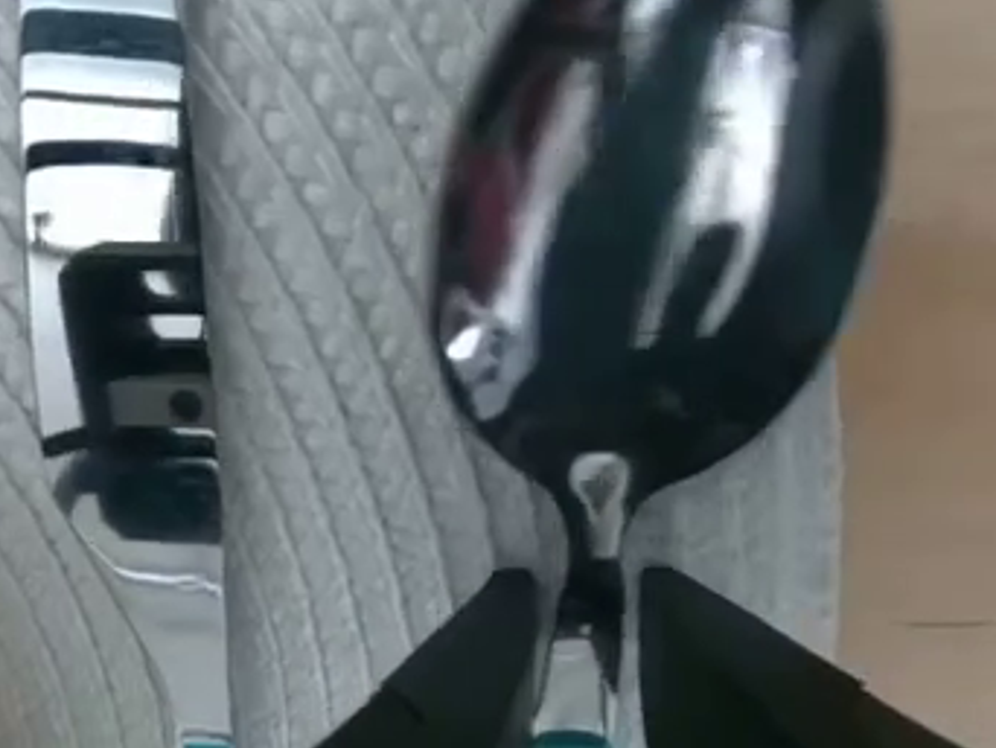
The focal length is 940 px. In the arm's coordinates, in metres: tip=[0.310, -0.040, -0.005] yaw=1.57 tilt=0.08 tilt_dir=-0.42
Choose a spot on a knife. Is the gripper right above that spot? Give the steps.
Knife: pixel (103, 208)
Spot straight below the gripper: (581, 606)
Gap right in the picture ≈ -0.046 m
Gap up in the picture ≈ 0.047 m
Picture right, in the arm's axes = (cos(yaw), sin(yaw)) = (cos(1.57), sin(1.57)) = (0.001, 1.000)
Picture up, in the arm's axes = (-sin(yaw), cos(yaw)) = (-1.000, 0.001)
Move = gap right × picture right + gap up × picture up = -0.046 × (0.001, 1.000) + 0.047 × (-1.000, 0.001) = (-0.047, -0.046) m
Target = tip + move = (0.310, -0.040) + (-0.047, -0.046) = (0.263, -0.086) m
Length of the move = √((-0.047)² + (-0.046)²) = 0.066 m
Lined up (within 0.02 m)? 0.066 ≥ 0.02, so no
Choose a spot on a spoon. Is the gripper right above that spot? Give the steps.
Spoon: pixel (662, 178)
Spot straight below the gripper: (581, 606)
Gap right in the picture ≈ 0.004 m
Gap up in the picture ≈ 0.051 m
Picture right, in the arm's axes = (cos(yaw), sin(yaw)) = (cos(1.57), sin(1.57)) = (0.001, 1.000)
Picture up, in the arm's axes = (-sin(yaw), cos(yaw)) = (-1.000, 0.001)
Move = gap right × picture right + gap up × picture up = 0.004 × (0.001, 1.000) + 0.051 × (-1.000, 0.001) = (-0.051, 0.004) m
Target = tip + move = (0.310, -0.040) + (-0.051, 0.004) = (0.259, -0.036) m
Length of the move = √((-0.051)² + 0.004²) = 0.051 m
Lined up (within 0.02 m)? 0.051 ≥ 0.02, so no
